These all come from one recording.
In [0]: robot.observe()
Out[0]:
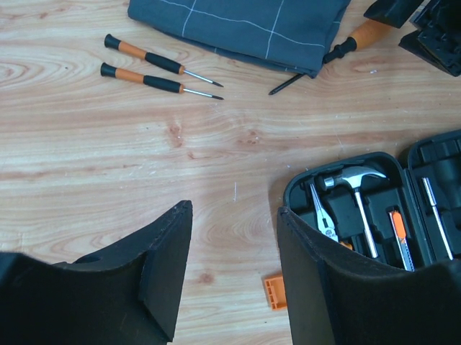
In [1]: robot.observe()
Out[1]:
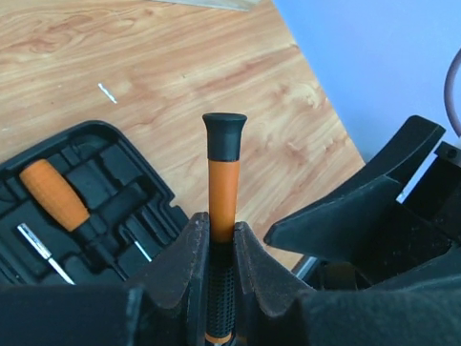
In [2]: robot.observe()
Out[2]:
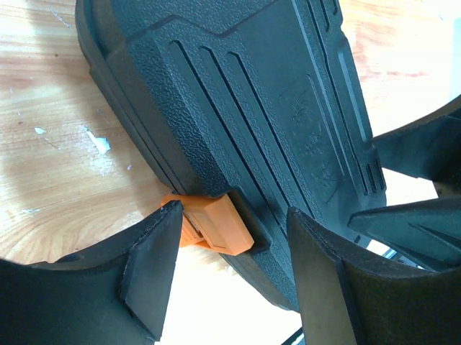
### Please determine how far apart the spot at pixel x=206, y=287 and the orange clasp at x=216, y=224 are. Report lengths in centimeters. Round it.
10 cm.

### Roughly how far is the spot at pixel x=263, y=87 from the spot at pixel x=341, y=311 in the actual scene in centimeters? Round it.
10 cm.

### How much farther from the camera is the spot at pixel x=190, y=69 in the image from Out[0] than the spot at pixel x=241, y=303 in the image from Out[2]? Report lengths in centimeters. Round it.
10 cm.

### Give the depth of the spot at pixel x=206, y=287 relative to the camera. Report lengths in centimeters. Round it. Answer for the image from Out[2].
21 cm.

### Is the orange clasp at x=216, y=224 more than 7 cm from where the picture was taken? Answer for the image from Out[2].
Yep.

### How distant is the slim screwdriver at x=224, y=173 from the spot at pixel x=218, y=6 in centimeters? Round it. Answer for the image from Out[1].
47 cm.

